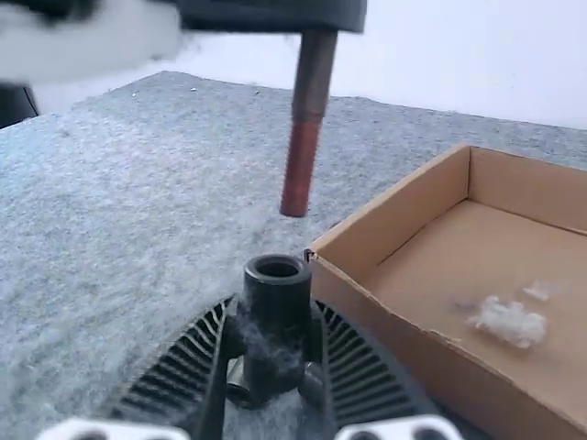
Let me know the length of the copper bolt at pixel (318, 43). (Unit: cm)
It measures roughly 4.9 cm.
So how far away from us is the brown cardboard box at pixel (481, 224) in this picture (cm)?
Roughly 25.1 cm.
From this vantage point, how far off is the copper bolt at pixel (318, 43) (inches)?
About 4.0 in from the camera.
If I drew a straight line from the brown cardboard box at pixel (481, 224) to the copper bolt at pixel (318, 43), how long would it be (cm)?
It comes to 18.8 cm.
